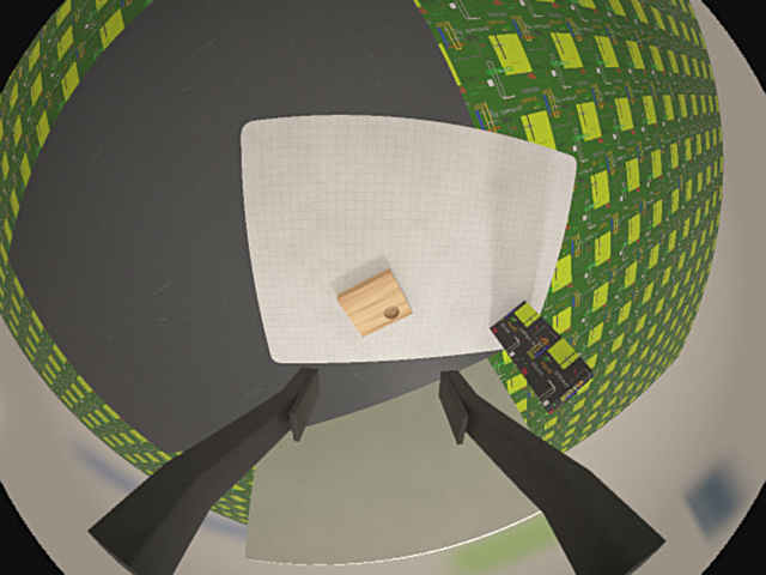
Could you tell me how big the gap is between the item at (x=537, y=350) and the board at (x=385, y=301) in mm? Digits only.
117
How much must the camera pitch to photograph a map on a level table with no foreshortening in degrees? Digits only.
29
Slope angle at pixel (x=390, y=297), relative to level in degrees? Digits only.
0
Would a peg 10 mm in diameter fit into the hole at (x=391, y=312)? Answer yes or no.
Yes.
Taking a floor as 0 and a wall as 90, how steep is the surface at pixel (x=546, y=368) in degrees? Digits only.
90
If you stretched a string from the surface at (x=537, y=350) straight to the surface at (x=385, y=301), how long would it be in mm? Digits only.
181
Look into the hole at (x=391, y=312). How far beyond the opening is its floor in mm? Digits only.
7
